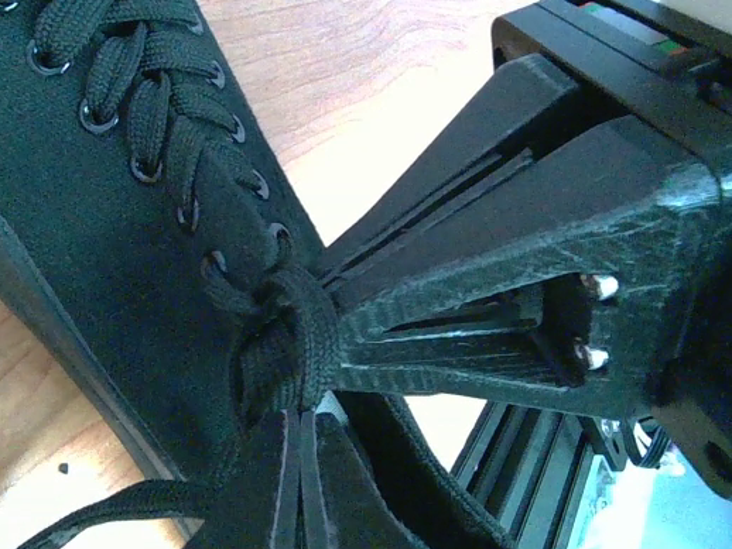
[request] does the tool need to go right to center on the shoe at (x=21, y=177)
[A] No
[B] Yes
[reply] [A]
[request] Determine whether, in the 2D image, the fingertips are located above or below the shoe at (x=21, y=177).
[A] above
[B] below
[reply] [B]
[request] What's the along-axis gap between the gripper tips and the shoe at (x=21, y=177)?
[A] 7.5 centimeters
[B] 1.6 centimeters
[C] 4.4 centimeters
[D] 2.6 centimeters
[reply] [C]
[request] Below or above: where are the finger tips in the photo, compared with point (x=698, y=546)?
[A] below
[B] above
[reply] [B]
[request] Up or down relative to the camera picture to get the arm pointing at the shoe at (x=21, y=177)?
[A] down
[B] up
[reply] [B]
